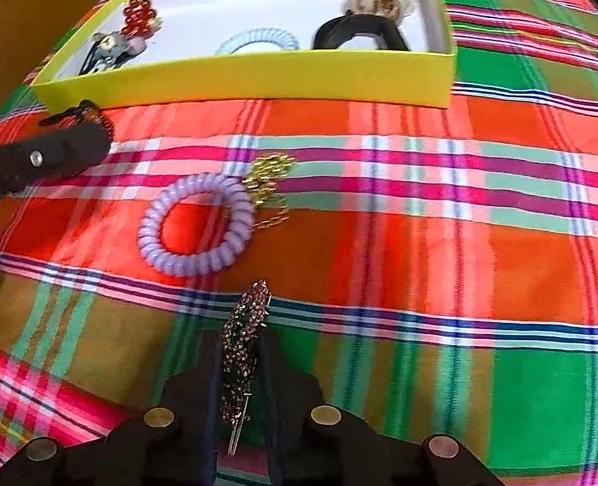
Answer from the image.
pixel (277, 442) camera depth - 7.2 centimeters
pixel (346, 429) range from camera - 7.4 centimeters
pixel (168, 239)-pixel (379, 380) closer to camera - Pixel (379, 380)
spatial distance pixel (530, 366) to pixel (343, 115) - 13.9 centimeters
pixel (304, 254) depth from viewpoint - 14.6 centimeters
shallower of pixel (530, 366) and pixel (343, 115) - Pixel (530, 366)
